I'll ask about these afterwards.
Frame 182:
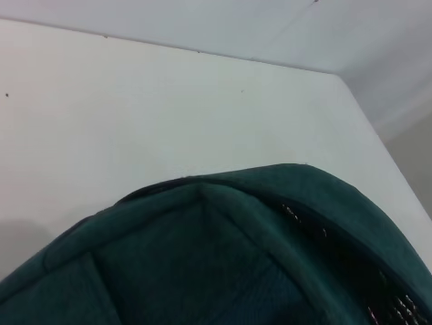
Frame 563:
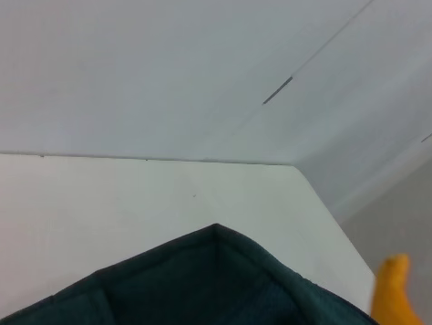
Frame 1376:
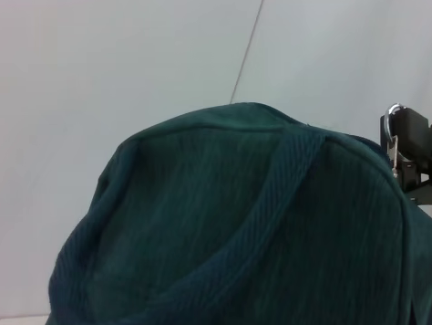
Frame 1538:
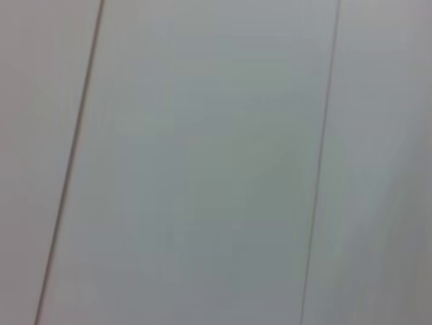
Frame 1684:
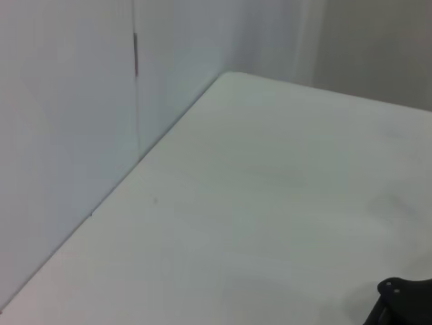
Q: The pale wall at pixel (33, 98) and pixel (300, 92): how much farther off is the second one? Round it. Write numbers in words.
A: thirty-six centimetres
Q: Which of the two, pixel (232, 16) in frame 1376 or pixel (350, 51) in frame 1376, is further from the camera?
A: pixel (350, 51) in frame 1376
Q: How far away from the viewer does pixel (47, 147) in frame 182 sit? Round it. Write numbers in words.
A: thirty-eight centimetres
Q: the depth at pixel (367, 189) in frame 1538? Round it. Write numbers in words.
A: eighty-six centimetres
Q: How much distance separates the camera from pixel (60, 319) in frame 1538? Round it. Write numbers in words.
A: forty-six centimetres
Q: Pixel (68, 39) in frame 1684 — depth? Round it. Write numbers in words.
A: forty-four centimetres
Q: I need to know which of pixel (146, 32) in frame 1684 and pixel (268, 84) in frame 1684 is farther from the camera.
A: pixel (268, 84) in frame 1684
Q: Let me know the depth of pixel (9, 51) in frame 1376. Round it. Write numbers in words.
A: forty-three centimetres
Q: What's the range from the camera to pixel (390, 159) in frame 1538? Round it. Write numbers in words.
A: ninety-two centimetres
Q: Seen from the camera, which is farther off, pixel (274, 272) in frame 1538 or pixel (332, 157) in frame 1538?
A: pixel (332, 157) in frame 1538
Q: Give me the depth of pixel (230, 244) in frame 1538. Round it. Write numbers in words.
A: sixty-two centimetres
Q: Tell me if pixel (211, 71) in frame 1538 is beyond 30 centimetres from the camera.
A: yes
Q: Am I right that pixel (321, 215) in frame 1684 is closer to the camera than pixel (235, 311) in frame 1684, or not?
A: no
